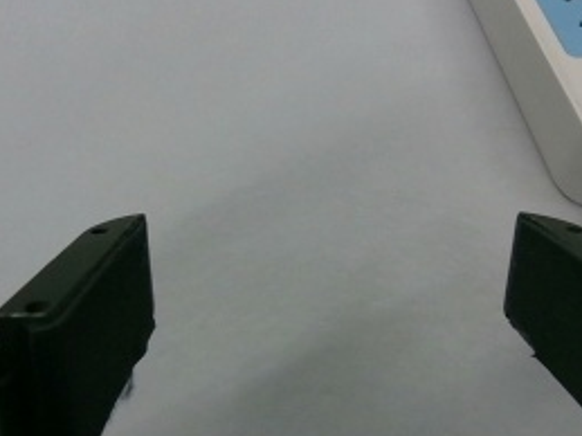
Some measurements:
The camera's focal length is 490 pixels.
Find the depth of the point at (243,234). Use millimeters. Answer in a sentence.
The point at (243,234) appears at a camera distance of 161 mm.
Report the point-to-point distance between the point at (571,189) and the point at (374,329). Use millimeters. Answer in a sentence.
Taking depth into account, the point at (571,189) and the point at (374,329) are 70 mm apart.
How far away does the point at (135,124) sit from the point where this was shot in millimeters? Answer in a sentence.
The camera sees the point at (135,124) at a depth of 194 mm.
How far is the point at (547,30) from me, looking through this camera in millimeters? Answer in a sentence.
The image puts the point at (547,30) at a depth of 139 mm.
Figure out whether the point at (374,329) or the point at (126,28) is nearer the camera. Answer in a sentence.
Between the point at (374,329) and the point at (126,28), the nearer to the camera turns out to be the point at (374,329).
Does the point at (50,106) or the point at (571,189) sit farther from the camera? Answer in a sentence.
Of the point at (50,106) and the point at (571,189), the camera is farther from the point at (50,106).
